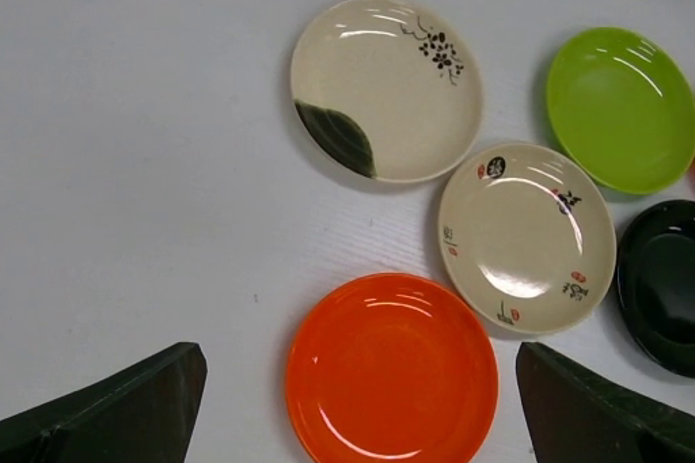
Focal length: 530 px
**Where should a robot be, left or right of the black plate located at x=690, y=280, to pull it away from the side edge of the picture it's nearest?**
Left

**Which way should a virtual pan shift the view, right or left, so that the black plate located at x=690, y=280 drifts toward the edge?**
Left

